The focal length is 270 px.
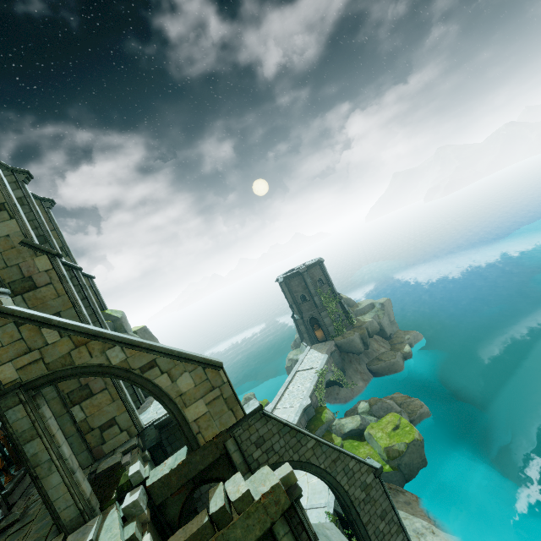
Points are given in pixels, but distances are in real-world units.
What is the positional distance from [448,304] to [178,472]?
6279cm

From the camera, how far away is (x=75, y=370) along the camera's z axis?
8.74 meters

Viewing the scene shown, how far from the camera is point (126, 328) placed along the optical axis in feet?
65.6

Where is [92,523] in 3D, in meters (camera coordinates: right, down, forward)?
(-5.20, 7.40, 7.90)

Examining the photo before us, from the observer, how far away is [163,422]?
13227 mm

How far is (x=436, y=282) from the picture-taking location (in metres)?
68.0

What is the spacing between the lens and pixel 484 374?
111ft

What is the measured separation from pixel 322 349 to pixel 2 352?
29.6 metres

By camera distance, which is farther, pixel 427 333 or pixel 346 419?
pixel 427 333

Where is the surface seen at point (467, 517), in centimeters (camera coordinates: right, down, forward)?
(1153, 1450, 1587)

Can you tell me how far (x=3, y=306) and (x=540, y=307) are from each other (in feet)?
179

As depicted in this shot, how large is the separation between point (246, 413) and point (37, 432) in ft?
21.6

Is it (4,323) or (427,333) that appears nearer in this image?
(4,323)

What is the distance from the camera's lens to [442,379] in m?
33.1

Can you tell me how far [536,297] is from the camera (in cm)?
4028

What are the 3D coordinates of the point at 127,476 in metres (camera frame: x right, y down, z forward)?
(-5.16, 7.41, 9.74)

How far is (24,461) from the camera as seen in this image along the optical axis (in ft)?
26.2

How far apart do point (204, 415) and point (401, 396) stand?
22924 mm

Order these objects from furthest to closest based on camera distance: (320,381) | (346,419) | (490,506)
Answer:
(320,381) → (346,419) → (490,506)

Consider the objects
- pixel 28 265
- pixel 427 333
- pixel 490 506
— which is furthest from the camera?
pixel 427 333

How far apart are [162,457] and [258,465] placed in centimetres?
537

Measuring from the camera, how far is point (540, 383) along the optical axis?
3072cm

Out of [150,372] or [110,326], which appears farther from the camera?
[110,326]
